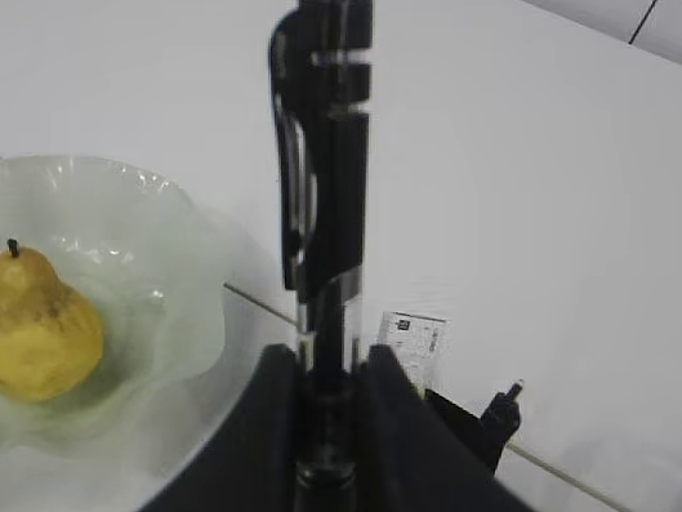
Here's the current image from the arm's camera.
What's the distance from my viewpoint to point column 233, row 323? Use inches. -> about 17.1 in
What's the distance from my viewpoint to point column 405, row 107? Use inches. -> about 24.4 in
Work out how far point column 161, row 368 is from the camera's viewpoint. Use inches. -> about 15.6 in
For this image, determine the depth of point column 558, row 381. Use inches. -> about 17.7 in
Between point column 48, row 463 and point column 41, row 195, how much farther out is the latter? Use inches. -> about 2.7 in
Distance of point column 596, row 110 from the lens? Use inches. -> about 26.4 in
